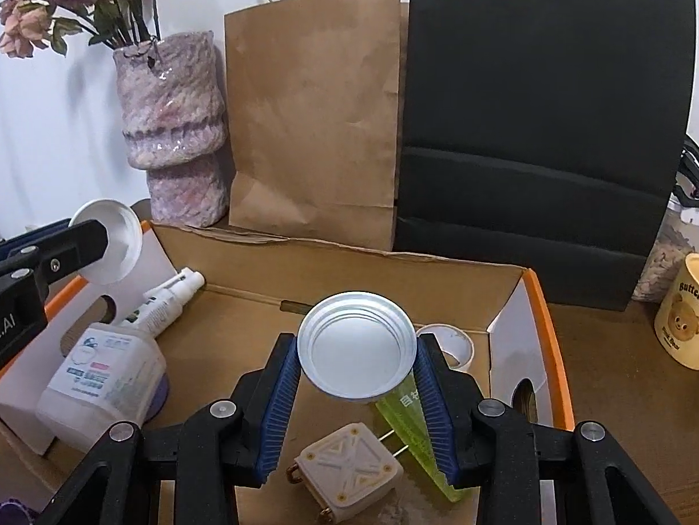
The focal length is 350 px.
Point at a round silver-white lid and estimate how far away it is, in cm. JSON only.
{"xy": [357, 346], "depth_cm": 11.1}
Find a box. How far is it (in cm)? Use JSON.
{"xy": [362, 263], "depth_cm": 25.3}
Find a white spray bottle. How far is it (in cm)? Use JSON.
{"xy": [165, 300], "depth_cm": 25.6}
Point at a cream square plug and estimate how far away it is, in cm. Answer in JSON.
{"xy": [348, 472], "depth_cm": 14.4}
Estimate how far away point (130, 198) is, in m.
0.542
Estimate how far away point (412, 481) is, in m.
0.166
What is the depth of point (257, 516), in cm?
14.6
